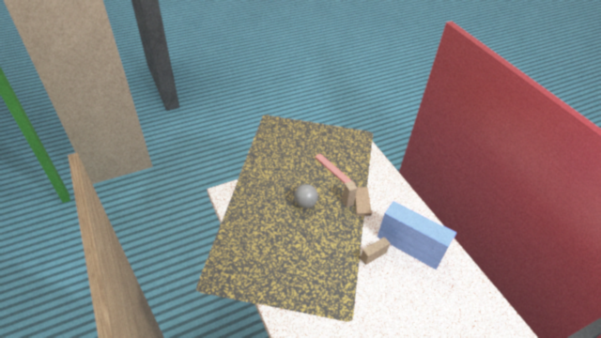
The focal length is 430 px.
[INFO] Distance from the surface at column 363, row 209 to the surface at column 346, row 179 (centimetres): 12.2 cm
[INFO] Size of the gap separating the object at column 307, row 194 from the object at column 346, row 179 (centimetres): 10.9 cm
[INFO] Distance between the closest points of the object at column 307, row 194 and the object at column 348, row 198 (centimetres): 7.2 cm
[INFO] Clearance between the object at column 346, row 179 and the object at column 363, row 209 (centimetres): 1.1 cm
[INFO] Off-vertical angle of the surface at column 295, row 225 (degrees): 90 deg
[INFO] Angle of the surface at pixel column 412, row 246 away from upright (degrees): 0 deg
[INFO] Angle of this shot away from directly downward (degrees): 43 deg
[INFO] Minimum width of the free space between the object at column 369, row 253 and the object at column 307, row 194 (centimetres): 19.0 cm
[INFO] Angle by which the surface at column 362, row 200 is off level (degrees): 0 deg
